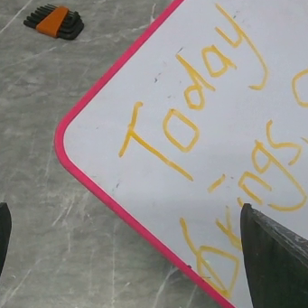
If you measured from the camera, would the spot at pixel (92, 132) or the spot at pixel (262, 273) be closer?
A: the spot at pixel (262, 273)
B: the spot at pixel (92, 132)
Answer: A: the spot at pixel (262, 273)
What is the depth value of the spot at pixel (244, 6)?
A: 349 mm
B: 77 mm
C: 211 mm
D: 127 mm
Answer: A: 349 mm
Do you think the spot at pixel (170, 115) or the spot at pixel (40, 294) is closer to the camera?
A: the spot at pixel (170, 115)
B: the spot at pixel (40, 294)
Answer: A: the spot at pixel (170, 115)
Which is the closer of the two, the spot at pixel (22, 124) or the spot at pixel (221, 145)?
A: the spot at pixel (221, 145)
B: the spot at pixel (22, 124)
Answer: A: the spot at pixel (221, 145)
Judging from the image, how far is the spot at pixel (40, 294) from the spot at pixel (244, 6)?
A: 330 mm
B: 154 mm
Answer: A: 330 mm
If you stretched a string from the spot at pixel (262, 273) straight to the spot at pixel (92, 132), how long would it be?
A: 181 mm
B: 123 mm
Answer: A: 181 mm
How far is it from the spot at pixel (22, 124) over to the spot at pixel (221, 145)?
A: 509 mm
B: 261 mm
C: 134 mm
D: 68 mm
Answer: B: 261 mm
